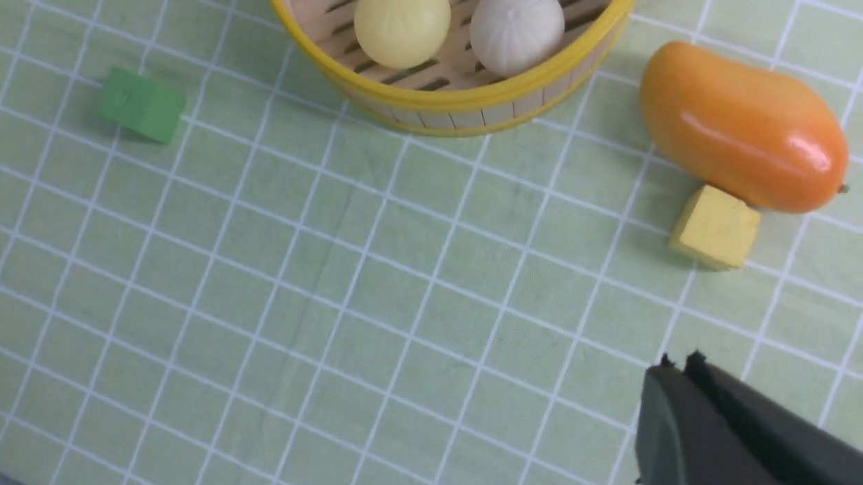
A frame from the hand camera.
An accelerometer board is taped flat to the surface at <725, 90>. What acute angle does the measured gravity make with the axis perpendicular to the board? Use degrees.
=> 16 deg
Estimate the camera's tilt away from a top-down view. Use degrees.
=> 11 deg
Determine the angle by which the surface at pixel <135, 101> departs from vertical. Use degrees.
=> 89 deg
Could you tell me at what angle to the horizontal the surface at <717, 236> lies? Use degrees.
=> 1 deg
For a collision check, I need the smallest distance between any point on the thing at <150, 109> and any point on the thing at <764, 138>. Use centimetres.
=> 29.8 cm
